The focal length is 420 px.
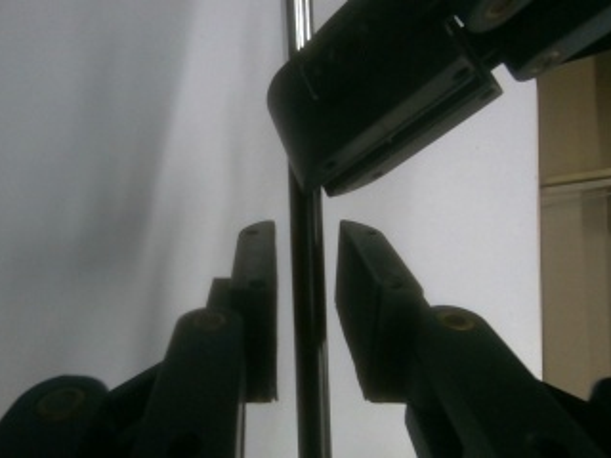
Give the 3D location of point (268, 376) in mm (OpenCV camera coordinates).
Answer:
(-7, 28, 77)

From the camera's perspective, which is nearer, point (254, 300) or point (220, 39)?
point (254, 300)

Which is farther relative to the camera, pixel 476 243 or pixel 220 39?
pixel 476 243

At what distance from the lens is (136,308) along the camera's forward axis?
11.8 centimetres

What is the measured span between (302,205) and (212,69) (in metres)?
0.082

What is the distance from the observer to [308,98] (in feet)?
0.272

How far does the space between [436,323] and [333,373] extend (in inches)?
4.90

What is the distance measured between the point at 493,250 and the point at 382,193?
0.166 meters

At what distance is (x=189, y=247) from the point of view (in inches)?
5.22

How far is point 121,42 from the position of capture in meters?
0.118

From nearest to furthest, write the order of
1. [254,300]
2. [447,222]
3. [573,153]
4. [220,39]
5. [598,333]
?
[254,300]
[220,39]
[447,222]
[598,333]
[573,153]

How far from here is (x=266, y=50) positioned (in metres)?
0.163

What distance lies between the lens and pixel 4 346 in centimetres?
9.2

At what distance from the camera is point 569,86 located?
153.1cm

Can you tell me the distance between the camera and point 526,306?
0.401 metres

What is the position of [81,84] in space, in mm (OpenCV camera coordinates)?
(-62, -40, 109)

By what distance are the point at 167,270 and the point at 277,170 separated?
0.062 meters

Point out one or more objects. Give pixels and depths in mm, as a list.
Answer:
- rod (306, 323): 92 mm
